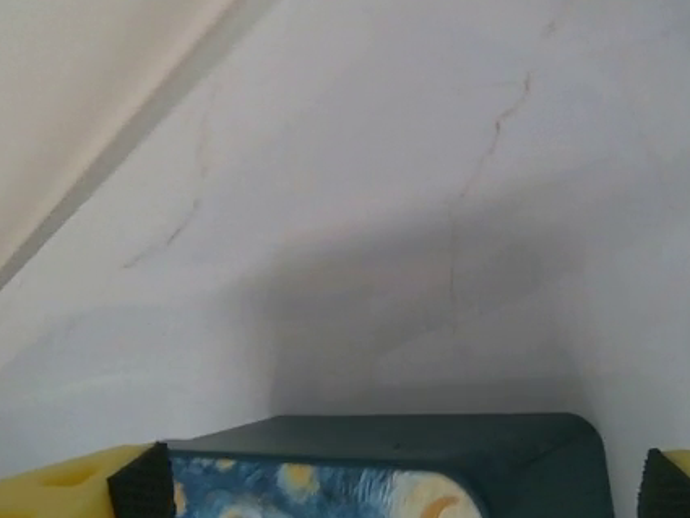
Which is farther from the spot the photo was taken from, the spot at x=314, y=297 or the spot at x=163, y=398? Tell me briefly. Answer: Farther: the spot at x=163, y=398
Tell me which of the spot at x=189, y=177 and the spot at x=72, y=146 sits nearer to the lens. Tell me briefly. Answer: The spot at x=189, y=177, by the look of it.
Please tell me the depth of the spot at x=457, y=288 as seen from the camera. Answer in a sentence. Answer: The camera is 24.1 centimeters from the spot at x=457, y=288.
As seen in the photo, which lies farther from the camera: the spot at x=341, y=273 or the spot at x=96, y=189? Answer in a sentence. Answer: The spot at x=96, y=189, it's more distant.
